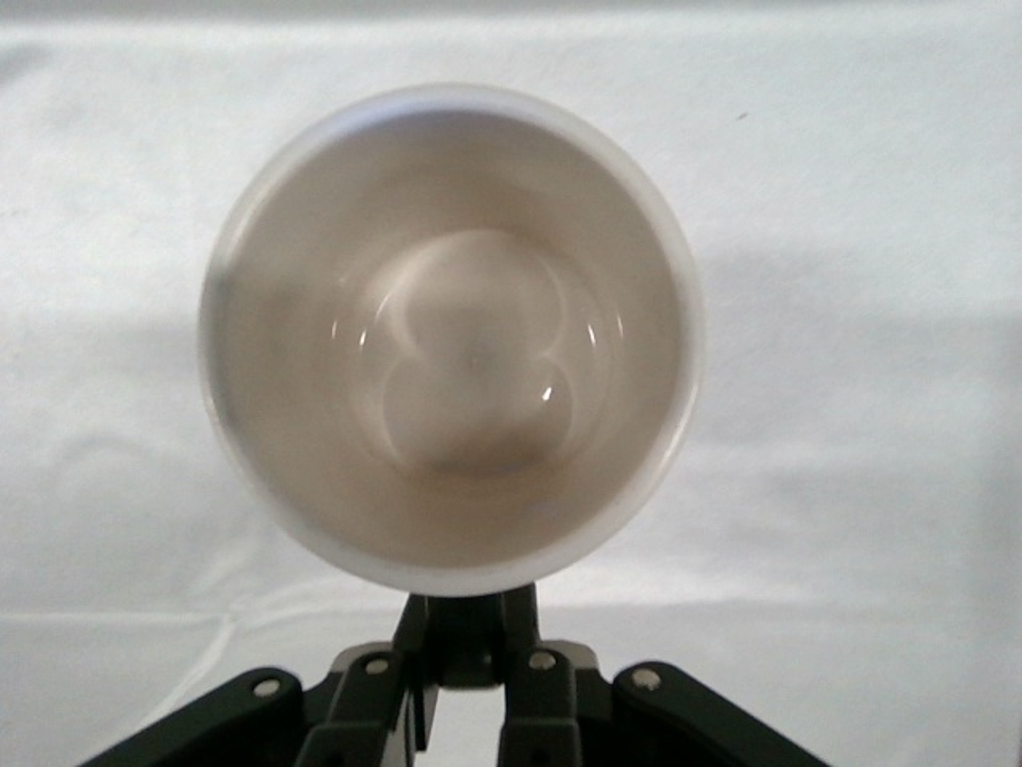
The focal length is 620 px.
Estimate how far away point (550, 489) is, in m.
0.172
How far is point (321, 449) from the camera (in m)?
0.157
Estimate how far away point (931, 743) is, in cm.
33.4
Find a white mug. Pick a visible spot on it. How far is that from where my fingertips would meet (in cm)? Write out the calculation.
Where the fingertips would meet: pixel (474, 611), depth ≈ 16.4 cm
White mug: pixel (452, 320), depth ≈ 18.7 cm
Ahead = object depth − fingertip depth = 18.7 − 16.4 = 2.3 cm
Right of the fingertips ≈ -0.8 cm
Down from the fingertips ≈ -8.0 cm
Straight-line distance = √(ahead² + right² + down²) = √(2.3² + (-0.8)² + (-8.0)²) = 8.4 cm
